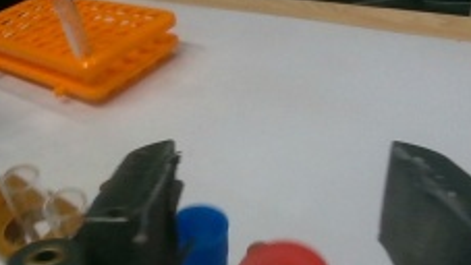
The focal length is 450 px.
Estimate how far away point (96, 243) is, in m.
0.073
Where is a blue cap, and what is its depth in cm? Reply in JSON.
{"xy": [202, 220], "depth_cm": 10.2}
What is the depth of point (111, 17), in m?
0.477
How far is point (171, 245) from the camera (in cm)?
9.2
